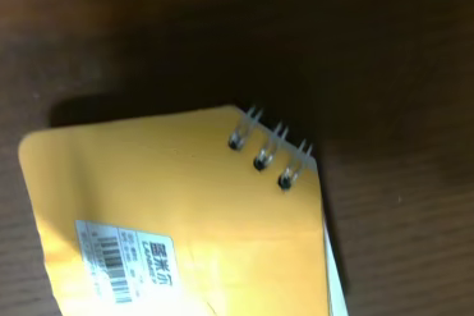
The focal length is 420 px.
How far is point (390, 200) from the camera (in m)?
0.137
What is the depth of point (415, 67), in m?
0.125
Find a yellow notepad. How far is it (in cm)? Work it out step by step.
Position in the image: (183, 244)
Opposite edges: (46, 269), (321, 209)
Size in the image = sqrt((321 - 46)^2 + (269 - 209)^2) = 281 px
True size ≈ 7.9 cm
Distance from the camera = focal length * true size / size in the image = 420 * 7.9 / 281 = 11.8 cm
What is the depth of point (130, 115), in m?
0.124
